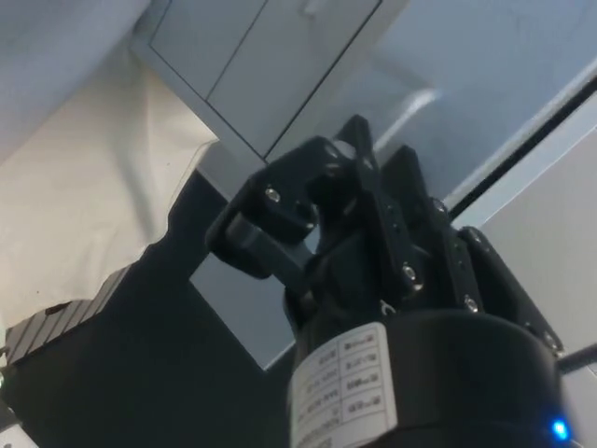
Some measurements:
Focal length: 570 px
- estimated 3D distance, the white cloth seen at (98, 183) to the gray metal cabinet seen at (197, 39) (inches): 11.0
